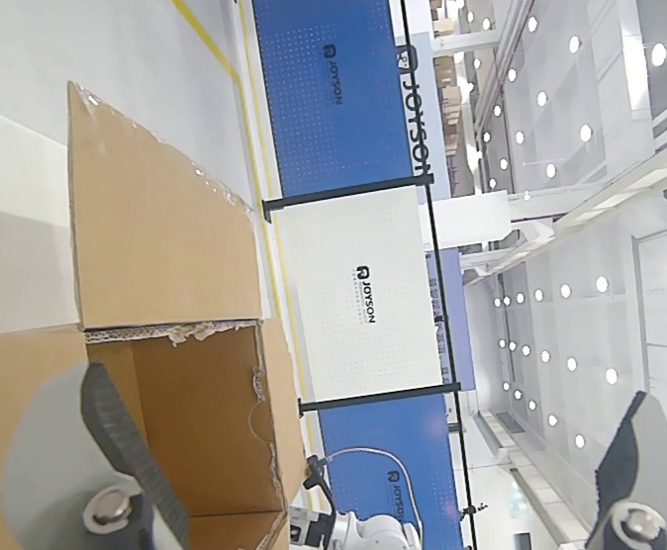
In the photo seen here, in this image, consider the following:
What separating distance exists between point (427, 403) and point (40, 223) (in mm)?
2962

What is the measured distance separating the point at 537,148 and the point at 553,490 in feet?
16.20

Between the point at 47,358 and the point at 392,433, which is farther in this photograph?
the point at 392,433

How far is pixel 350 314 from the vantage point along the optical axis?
322.7cm

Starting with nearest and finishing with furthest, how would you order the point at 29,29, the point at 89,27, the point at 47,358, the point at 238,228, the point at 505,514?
the point at 47,358, the point at 238,228, the point at 29,29, the point at 89,27, the point at 505,514

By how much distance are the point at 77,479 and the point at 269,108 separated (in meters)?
3.51

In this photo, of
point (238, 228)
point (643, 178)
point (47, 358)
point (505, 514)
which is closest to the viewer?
point (47, 358)

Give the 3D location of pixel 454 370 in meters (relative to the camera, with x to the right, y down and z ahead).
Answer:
(0.829, 0.642, 3.159)

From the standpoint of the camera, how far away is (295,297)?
332.7cm

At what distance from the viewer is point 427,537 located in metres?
3.10

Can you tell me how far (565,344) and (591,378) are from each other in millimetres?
687

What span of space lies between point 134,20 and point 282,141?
1.32 meters

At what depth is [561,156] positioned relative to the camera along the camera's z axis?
6.37m

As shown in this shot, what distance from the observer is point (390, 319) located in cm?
316.8

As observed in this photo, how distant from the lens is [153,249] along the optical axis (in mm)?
314

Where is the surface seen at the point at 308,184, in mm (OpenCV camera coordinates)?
(-159, -583, 3338)

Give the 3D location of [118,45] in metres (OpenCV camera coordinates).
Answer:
(-0.786, -0.831, 1.990)

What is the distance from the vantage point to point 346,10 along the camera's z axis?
332.1cm

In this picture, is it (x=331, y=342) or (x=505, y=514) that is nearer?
(x=331, y=342)

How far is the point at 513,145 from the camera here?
7280 millimetres

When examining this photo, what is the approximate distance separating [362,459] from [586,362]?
14.926ft

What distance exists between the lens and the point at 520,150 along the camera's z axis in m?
7.17

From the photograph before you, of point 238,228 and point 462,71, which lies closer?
point 238,228
